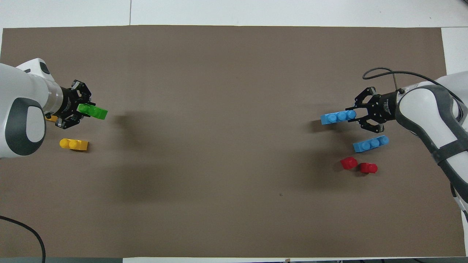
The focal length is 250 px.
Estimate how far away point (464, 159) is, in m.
0.404
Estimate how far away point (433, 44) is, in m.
0.888
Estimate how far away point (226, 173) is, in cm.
84.2
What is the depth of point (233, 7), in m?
0.913
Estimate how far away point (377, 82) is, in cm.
87.8
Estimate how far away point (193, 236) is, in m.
0.817
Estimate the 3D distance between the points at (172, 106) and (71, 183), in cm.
42.4
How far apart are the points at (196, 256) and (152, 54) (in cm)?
70.5
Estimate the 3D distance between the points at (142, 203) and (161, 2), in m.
0.718
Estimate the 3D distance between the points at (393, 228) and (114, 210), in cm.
91.4
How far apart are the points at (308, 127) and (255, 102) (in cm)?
20.1
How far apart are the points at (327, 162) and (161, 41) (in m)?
0.716
